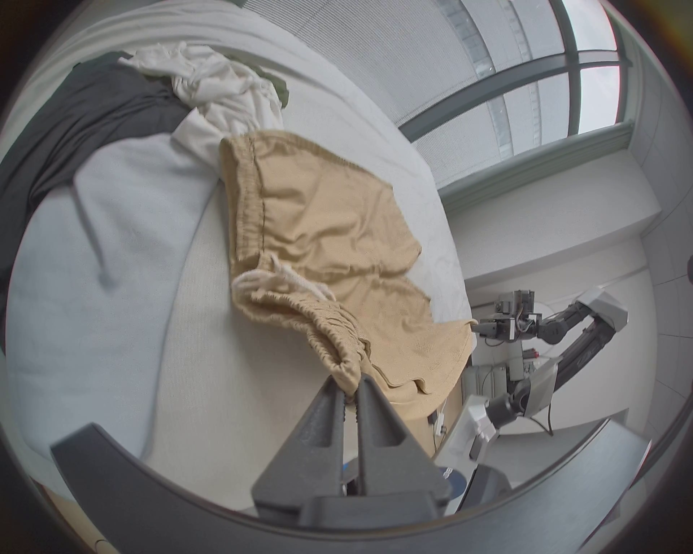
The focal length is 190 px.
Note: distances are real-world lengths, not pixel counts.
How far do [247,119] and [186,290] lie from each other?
20.1 centimetres

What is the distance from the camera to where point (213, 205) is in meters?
0.170

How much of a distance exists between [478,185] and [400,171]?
1378mm

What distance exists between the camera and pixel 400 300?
376 millimetres

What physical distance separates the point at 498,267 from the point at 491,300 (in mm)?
687

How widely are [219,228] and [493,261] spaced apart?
2199 mm

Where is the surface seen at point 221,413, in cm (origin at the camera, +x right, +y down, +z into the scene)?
(-11.3, 12.3, 12.6)

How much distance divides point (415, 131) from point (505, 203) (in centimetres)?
126.4

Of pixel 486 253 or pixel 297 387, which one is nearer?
pixel 297 387

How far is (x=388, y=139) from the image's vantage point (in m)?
0.715

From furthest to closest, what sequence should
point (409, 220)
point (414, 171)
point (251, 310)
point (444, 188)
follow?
point (444, 188) > point (414, 171) > point (409, 220) > point (251, 310)

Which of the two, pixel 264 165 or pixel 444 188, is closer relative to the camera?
pixel 264 165

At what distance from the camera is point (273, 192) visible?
186mm

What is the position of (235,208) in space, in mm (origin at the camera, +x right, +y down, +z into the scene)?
(-113, -70, 166)

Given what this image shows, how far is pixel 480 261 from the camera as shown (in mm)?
1706

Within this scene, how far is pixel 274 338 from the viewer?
18.7cm

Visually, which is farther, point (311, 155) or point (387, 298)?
point (387, 298)

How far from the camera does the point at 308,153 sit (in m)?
0.261

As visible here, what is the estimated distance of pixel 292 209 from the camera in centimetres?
21.0

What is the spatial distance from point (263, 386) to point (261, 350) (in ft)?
0.120

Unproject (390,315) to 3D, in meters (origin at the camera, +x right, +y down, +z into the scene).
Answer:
(0.081, 0.070, 0.337)

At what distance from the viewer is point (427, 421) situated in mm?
1197

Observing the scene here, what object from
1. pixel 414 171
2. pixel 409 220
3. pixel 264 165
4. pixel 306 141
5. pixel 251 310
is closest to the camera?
pixel 251 310
